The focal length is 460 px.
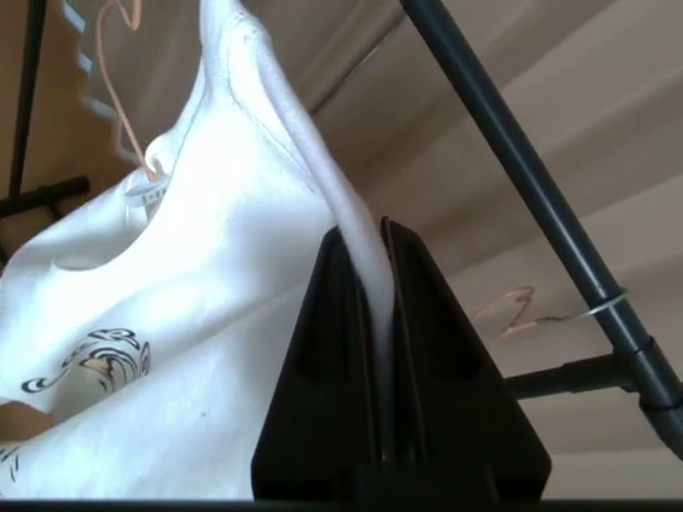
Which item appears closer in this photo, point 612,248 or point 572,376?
point 572,376

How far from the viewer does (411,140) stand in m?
0.75

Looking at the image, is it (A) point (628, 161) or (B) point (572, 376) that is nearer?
(B) point (572, 376)

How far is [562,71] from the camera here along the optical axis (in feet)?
1.76

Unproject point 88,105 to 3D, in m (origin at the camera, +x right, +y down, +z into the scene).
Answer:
(-0.760, -0.451, 1.358)

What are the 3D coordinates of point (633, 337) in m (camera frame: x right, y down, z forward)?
(0.186, 0.052, 0.290)

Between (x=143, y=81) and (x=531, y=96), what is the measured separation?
3.197 ft

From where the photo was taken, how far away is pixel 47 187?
1.21m

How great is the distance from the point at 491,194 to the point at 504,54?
8.15 inches

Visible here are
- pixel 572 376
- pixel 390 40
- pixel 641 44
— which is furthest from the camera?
pixel 390 40

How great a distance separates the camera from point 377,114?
30.08 inches

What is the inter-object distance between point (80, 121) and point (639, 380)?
148.6cm

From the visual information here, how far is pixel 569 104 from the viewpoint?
551 millimetres

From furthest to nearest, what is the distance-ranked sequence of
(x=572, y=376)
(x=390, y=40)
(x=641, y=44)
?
1. (x=390, y=40)
2. (x=641, y=44)
3. (x=572, y=376)

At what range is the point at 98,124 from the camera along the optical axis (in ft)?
4.46

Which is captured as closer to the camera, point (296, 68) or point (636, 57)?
point (636, 57)

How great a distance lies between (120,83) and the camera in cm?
122.9

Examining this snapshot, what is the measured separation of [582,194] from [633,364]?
1.195ft

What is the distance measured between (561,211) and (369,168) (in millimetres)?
572

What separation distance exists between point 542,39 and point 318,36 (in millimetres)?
369

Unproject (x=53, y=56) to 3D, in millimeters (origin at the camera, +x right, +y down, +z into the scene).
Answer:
(-855, -593, 1334)

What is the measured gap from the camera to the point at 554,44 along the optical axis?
525mm

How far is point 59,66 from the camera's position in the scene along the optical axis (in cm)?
133.7
